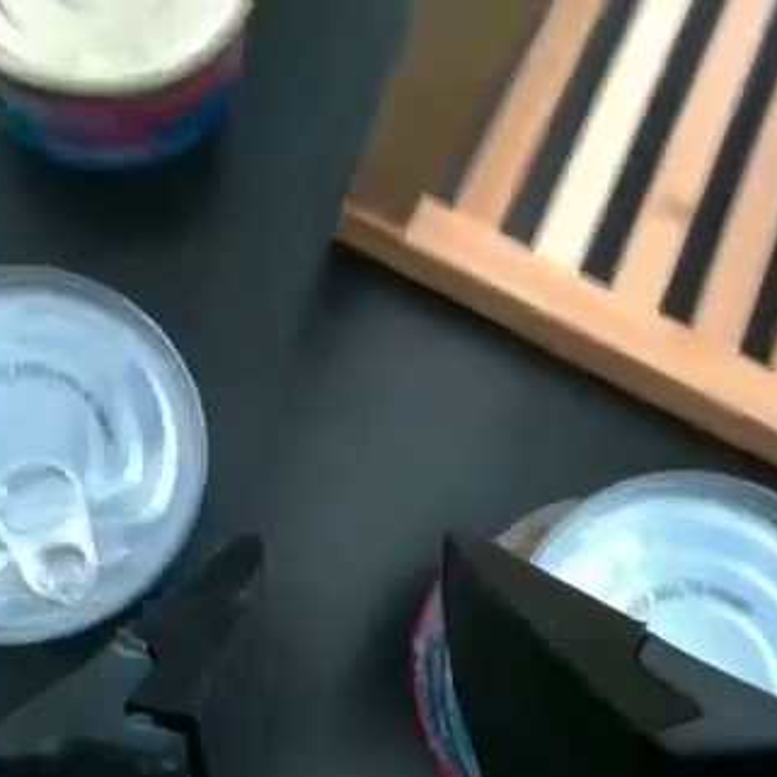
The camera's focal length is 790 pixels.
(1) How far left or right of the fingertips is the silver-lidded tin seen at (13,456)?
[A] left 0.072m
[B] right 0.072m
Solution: A
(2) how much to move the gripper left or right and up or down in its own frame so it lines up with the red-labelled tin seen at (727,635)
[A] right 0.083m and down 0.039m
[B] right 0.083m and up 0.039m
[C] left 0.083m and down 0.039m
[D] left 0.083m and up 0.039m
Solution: A
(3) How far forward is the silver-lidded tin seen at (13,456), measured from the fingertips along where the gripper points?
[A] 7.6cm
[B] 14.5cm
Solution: A
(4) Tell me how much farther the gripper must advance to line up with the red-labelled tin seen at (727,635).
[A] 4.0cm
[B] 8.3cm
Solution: A
